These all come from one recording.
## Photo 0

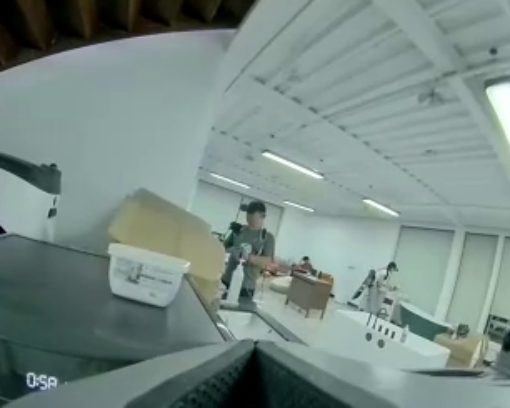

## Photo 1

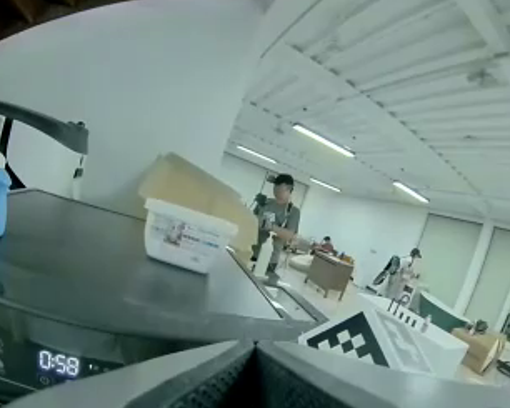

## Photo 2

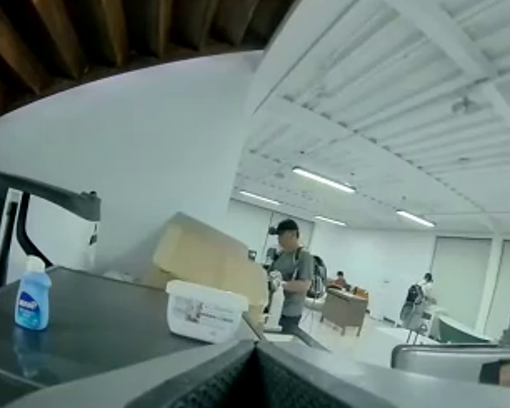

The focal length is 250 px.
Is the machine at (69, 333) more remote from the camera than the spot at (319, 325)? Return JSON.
{"result": false}
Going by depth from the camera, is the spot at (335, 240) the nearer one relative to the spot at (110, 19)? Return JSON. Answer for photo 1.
{"result": false}
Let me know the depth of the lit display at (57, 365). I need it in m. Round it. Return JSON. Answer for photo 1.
{"result_m": 0.2}
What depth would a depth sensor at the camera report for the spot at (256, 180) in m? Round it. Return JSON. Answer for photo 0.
{"result_m": 5.2}
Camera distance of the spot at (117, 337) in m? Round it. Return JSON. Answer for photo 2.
{"result_m": 0.4}
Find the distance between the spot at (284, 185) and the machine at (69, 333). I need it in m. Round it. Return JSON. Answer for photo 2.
{"result_m": 4.7}
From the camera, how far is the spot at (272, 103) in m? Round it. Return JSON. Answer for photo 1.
{"result_m": 3.8}
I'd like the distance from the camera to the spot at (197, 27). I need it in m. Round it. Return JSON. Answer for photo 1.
{"result_m": 1.4}
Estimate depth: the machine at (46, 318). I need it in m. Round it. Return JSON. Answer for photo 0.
{"result_m": 0.3}
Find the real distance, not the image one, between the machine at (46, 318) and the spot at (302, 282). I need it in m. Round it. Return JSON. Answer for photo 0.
{"result_m": 5.0}
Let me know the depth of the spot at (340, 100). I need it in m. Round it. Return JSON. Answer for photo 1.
{"result_m": 2.7}
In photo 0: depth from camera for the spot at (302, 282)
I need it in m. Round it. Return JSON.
{"result_m": 4.9}
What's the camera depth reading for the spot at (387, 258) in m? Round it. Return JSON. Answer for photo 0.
{"result_m": 5.1}
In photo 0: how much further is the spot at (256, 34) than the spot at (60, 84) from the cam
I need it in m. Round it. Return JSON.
{"result_m": 0.3}
